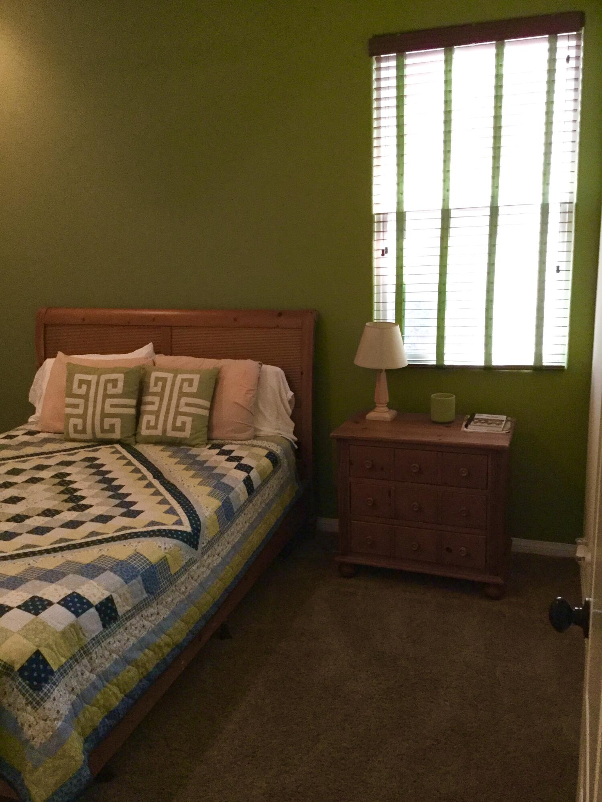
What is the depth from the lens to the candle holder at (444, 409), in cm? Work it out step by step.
Edges: (442, 392), (442, 423)
True size parallel to the image plane ≈ 14.1 cm
Size in the image = 423 - 392 = 31 px
Focal length ≈ 720 px
Distance from the camera = focal length × true size / size in the image = 720 × 14.1 / 31 = 327.5 cm
